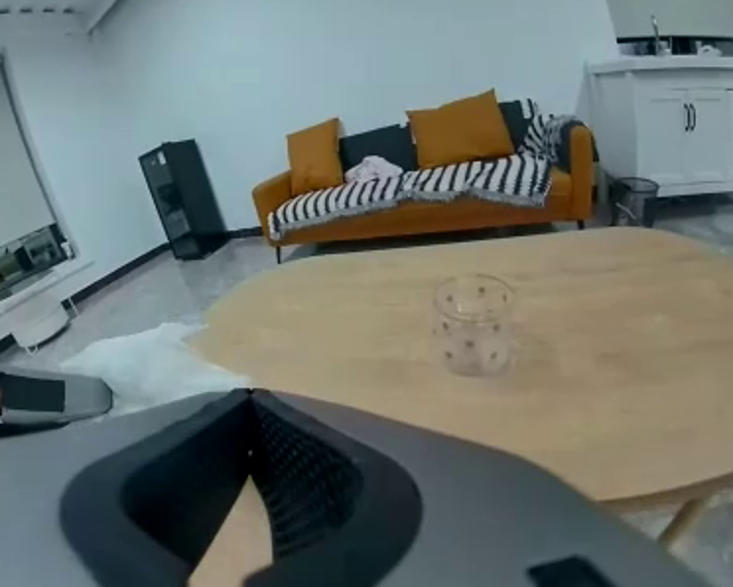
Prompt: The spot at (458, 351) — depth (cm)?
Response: 34 centimeters

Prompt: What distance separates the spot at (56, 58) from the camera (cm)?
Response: 118 centimeters

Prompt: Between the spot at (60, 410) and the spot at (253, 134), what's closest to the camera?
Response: the spot at (60, 410)

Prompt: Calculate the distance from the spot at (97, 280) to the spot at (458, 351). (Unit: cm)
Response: 302 centimeters

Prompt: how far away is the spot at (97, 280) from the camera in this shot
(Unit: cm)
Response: 201 centimeters

